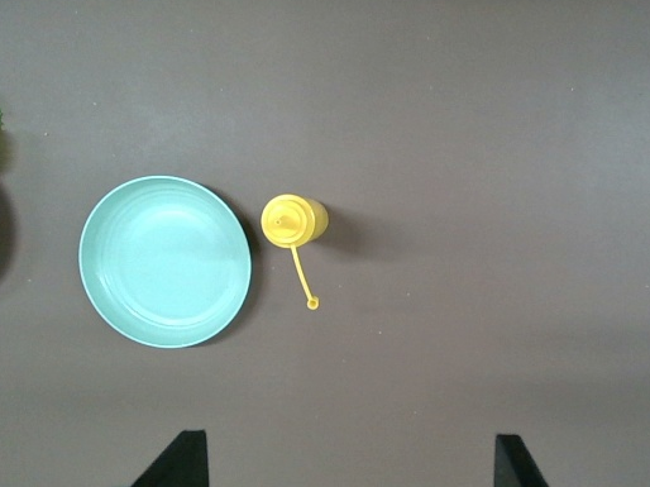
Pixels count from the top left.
From the lens, the yellow squeeze bottle is about 42.3 cm away.
From the lens, the mint-green plate seen at 163,252 is about 57.4 cm away.
The width of the mint-green plate seen at 163,252 is 19.7 cm.
